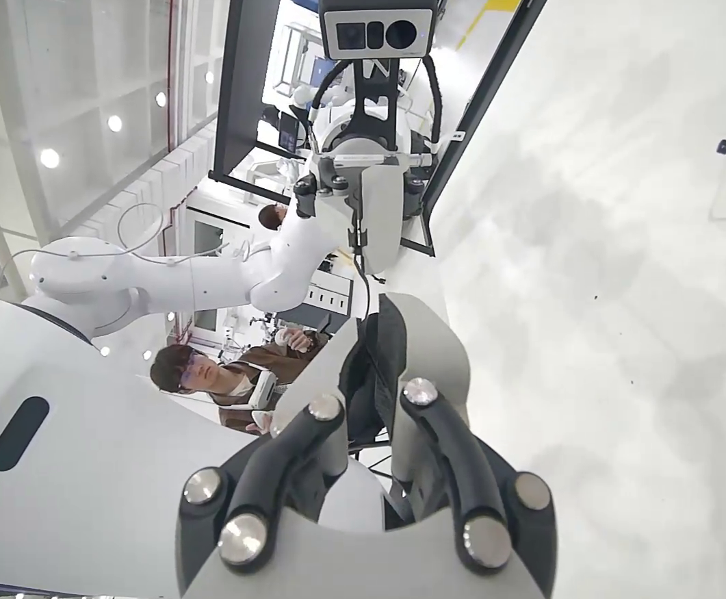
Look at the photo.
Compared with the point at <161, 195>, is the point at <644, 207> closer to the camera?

Yes.

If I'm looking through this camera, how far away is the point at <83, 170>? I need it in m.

2.907 m.

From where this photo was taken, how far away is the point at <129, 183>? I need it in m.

3.493 m.

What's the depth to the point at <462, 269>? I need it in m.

0.403 m.

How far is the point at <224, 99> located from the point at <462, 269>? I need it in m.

0.705 m.

